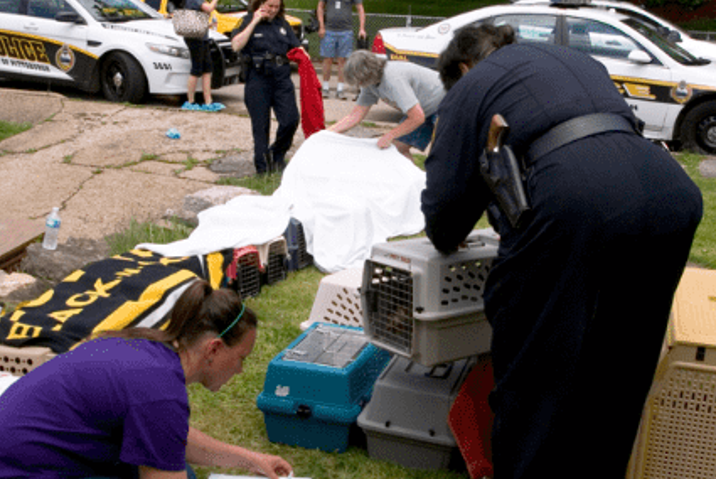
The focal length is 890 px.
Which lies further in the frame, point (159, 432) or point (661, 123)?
point (661, 123)

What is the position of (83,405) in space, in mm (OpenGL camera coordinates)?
(-825, -497, -2673)

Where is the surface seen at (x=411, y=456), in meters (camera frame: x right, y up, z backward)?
(0.21, -0.85, -3.57)

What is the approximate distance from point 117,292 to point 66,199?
3.25 meters

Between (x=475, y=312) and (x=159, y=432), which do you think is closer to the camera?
(x=159, y=432)

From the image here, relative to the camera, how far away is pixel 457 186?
294cm

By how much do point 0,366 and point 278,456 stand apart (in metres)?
1.39

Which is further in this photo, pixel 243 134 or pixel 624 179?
pixel 243 134

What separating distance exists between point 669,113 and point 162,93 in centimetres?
606

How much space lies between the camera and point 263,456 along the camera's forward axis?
330 centimetres

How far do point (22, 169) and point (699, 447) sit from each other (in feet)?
21.8

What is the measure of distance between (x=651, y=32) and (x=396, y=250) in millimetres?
8313

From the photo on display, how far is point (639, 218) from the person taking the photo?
263 cm

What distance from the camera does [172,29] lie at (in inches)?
450

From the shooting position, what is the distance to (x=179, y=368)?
8.88 ft

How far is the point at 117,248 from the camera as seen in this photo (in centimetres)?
602

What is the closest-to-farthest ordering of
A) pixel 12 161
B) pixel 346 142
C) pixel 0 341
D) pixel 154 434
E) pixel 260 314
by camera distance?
pixel 154 434 → pixel 0 341 → pixel 260 314 → pixel 346 142 → pixel 12 161

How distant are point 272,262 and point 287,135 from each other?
2.41 meters

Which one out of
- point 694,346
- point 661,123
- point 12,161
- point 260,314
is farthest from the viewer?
point 661,123

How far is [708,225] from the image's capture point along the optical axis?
22.9ft

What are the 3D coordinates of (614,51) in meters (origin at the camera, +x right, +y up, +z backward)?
(2.90, 2.14, -10.15)

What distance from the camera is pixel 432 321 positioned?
122 inches

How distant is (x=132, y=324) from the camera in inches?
164
